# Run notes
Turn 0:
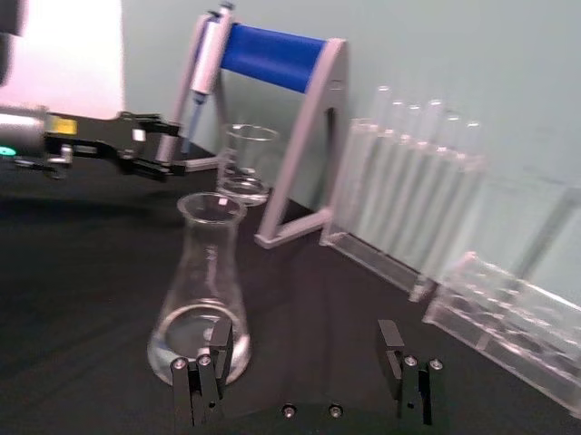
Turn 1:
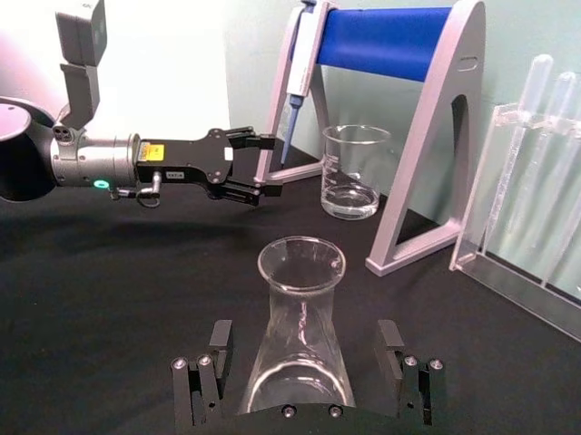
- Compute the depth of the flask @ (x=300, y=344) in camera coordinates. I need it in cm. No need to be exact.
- I'd say 19 centimetres.
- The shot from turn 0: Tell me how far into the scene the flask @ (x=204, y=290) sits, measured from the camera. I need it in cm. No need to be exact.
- Its depth is about 26 centimetres.
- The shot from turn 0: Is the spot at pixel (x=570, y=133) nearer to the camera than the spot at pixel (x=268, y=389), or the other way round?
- It looks like the spot at pixel (x=268, y=389) is nearer.
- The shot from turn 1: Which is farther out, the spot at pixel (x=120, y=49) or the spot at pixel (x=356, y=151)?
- The spot at pixel (x=120, y=49), I'd say.
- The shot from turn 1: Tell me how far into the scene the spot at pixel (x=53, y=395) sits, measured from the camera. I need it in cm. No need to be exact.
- 27 centimetres, roughly.
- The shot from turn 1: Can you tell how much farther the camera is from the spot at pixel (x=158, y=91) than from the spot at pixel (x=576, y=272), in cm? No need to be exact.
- by 61 centimetres
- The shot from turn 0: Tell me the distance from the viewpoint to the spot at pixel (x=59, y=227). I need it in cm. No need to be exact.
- Roughly 44 centimetres.
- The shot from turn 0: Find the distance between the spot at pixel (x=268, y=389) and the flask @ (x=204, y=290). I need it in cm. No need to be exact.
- Straight line: 11 centimetres.
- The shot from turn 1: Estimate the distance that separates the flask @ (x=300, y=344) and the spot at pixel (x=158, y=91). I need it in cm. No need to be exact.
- approx 96 centimetres
